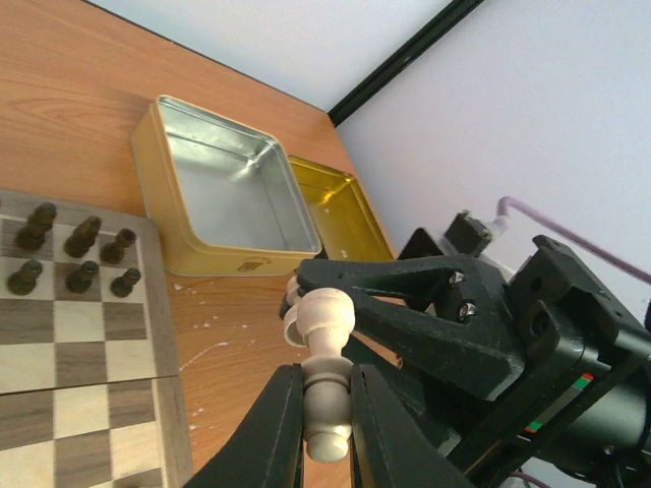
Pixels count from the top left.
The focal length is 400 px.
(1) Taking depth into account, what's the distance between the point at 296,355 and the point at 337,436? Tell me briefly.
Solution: ~36.9 centimeters
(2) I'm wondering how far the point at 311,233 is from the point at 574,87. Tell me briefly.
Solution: Looks like 53.7 centimeters.
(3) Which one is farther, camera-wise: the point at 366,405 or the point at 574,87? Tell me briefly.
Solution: That's the point at 574,87.
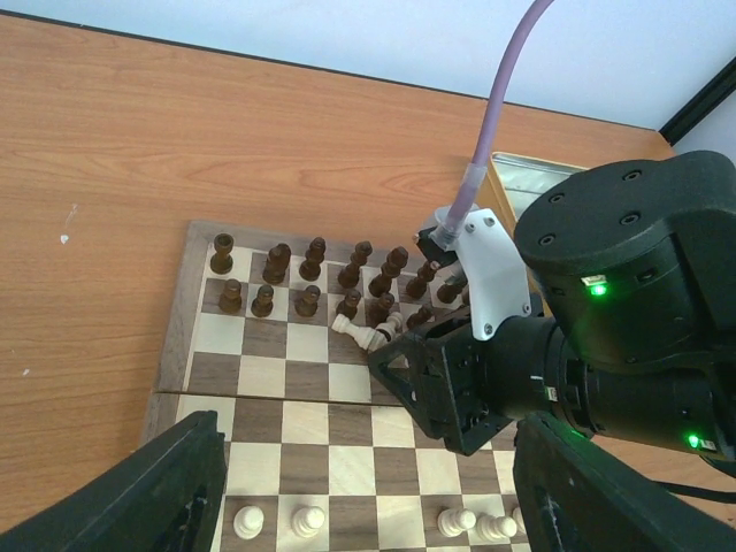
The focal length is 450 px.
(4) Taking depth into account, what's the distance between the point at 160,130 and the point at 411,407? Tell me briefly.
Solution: ~35.2 centimeters
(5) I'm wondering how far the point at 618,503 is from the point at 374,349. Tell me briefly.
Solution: Looks like 27.4 centimeters.
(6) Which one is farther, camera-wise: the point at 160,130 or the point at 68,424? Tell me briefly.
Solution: That's the point at 160,130.
